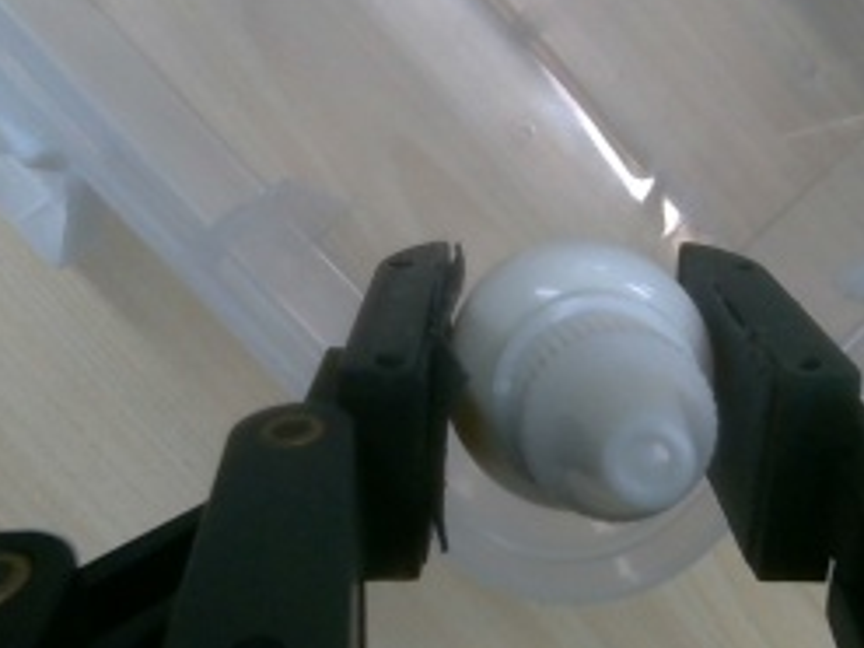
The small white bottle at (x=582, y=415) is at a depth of 7 centimetres.
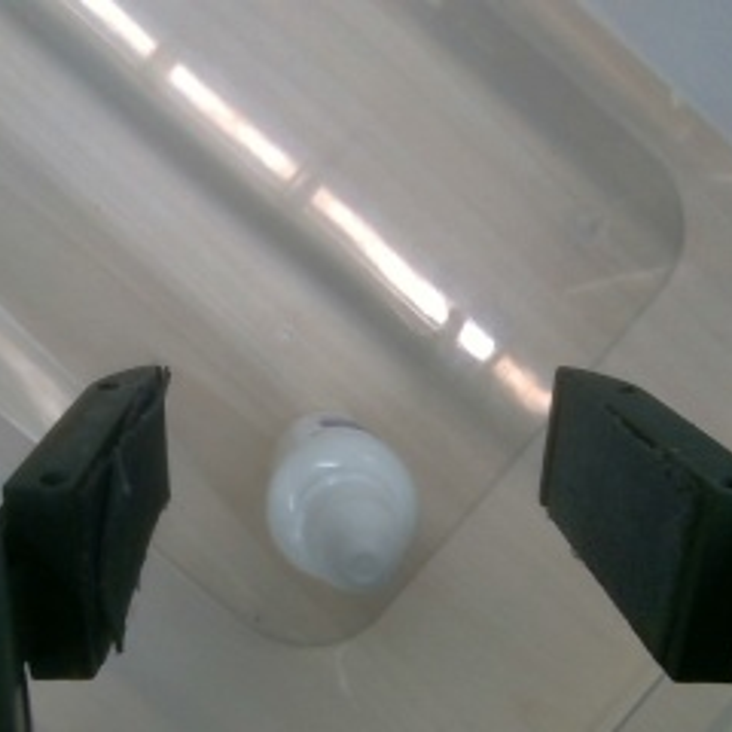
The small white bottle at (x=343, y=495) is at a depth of 18 centimetres.
